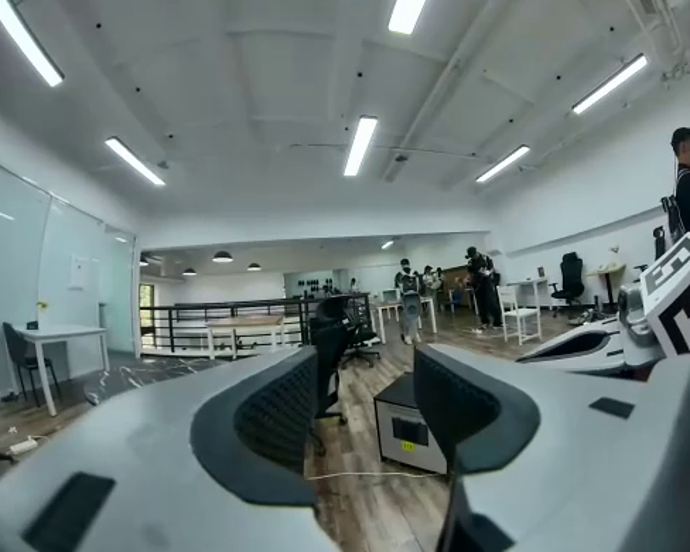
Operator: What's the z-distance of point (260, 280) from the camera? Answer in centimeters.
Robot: Looks like 513.2 cm.
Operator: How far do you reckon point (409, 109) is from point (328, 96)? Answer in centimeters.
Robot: 121.2 cm or so.
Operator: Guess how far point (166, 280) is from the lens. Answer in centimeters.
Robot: 452.1 cm, roughly.
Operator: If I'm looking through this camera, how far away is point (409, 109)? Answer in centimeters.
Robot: 248.0 cm or so.
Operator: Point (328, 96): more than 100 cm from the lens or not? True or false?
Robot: true
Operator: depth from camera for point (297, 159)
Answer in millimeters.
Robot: It's 3665 mm away.
